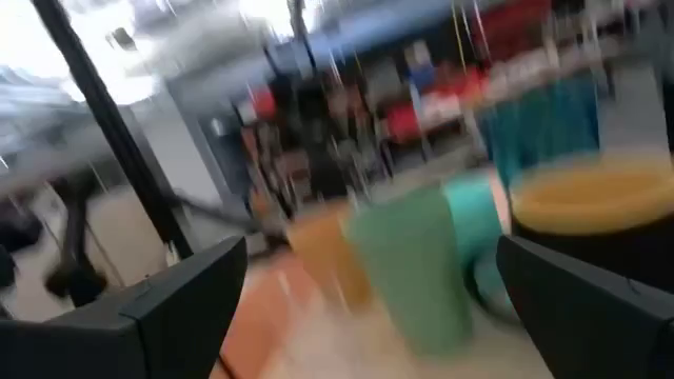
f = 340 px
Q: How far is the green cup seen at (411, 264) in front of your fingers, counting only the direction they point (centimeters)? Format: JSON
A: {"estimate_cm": 10.4}
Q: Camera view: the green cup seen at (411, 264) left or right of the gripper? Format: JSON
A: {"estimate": "right"}
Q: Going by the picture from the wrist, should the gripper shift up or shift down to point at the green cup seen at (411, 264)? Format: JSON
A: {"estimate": "down"}
